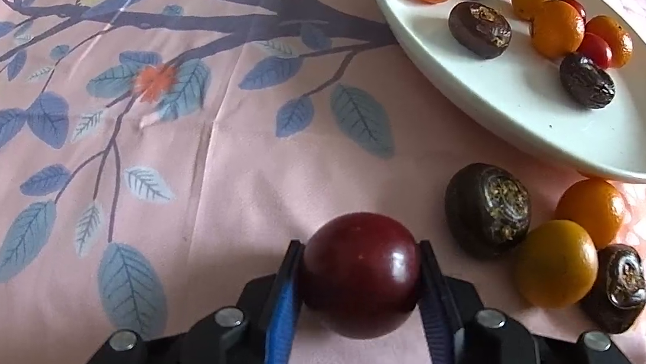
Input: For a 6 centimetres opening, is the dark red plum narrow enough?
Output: yes
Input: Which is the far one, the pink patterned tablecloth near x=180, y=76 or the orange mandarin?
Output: the pink patterned tablecloth
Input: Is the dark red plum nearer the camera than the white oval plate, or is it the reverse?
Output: the dark red plum
